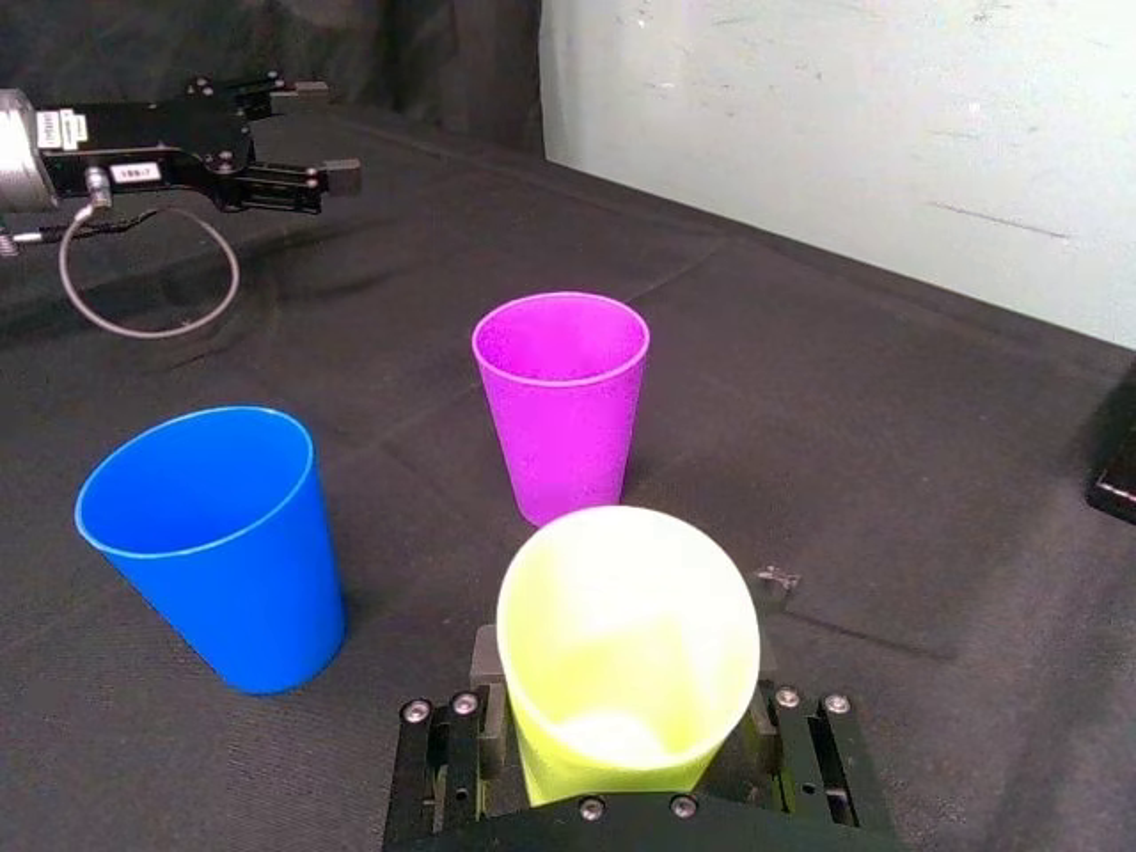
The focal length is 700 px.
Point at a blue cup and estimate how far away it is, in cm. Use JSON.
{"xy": [224, 540], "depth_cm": 17.5}
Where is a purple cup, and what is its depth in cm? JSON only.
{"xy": [561, 398], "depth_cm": 23.1}
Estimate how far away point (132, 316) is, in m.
0.43
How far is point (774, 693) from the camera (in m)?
0.16
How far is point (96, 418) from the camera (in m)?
0.35
